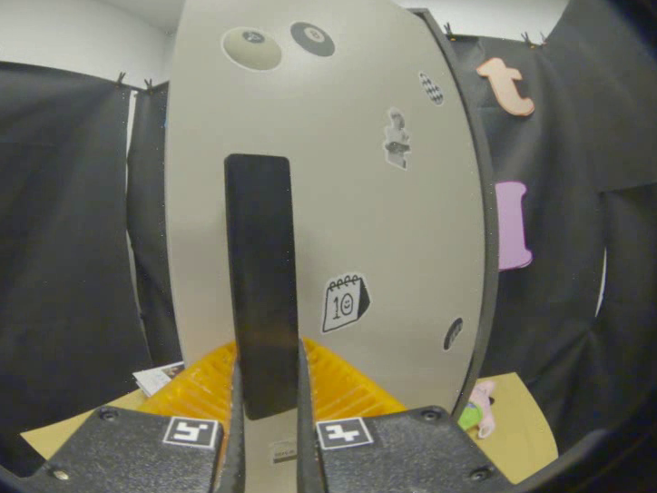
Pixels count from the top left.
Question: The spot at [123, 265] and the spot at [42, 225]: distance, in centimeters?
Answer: Roughly 40 cm.

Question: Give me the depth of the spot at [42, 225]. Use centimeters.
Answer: 68 cm.

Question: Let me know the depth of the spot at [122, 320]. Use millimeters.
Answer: Close to 968 mm.

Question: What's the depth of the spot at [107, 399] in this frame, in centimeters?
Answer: Roughly 83 cm.

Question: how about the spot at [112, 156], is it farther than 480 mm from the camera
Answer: yep

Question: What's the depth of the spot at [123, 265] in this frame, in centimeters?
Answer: 100 cm, roughly.

